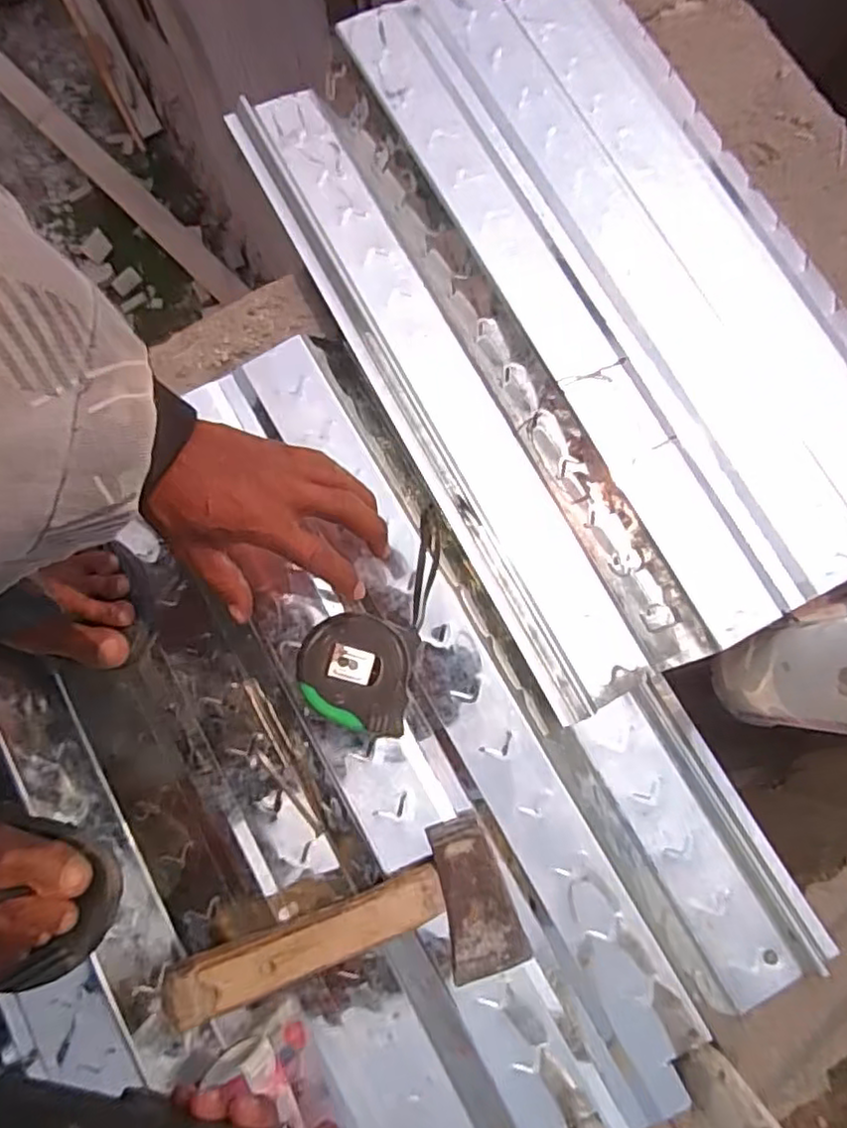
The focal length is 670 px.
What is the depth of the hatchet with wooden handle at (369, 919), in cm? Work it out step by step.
Edge pixels: (165, 1016), (506, 879)
True size ≈ 24.1 cm
Size in pixels = sqrt((506 - 165)^2 + (1016 - 879)^2) = 367 px
Depth = focal length * true size / size in pixels = 670 * 24.1 / 367 = 44.0 cm
